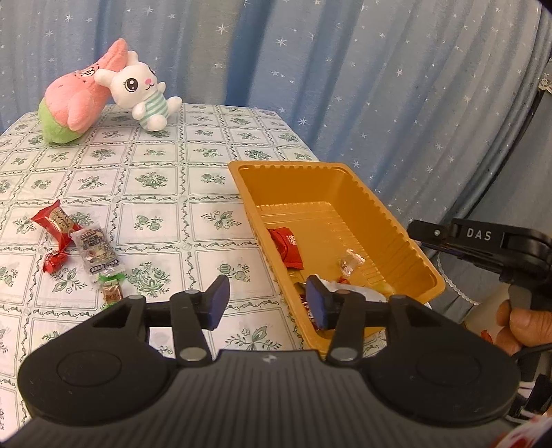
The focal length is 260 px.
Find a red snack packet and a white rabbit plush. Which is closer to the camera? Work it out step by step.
Red snack packet: pixel (284, 240), depth ≈ 31.0 cm
White rabbit plush: pixel (135, 88), depth ≈ 39.2 cm
Comparison: 31.0 < 39.2
Closer: red snack packet
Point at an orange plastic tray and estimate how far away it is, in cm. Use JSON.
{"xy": [332, 213], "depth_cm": 41.9}
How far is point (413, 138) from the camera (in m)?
0.885
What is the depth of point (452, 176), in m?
0.907
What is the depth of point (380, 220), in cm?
35.2
